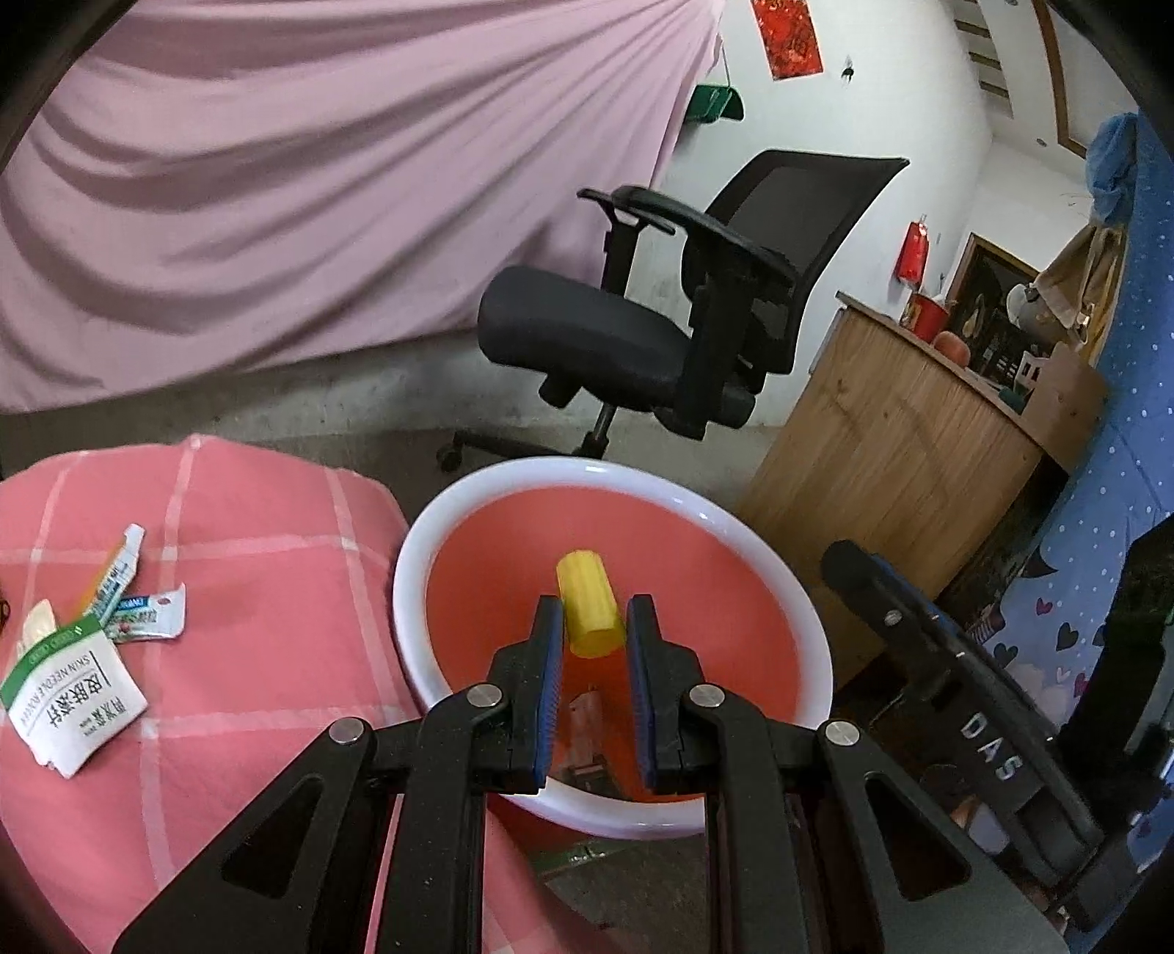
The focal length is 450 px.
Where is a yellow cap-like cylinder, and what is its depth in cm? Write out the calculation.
Position in the image: (586, 610)
Endpoints: (581, 549), (600, 658)
Size in pixels = √((600 − 581)² + (658 − 549)²) = 111 px
Real size ≈ 3.1 cm
Distance from the camera = focal length × real size / size in pixels = 450 × 3.1 / 111 = 12.6 cm
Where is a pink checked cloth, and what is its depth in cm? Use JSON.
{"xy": [257, 588], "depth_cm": 16.3}
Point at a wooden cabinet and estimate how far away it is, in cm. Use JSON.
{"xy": [903, 456], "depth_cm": 54.7}
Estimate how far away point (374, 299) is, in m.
0.799
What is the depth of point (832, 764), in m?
0.055
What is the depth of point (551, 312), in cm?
59.7
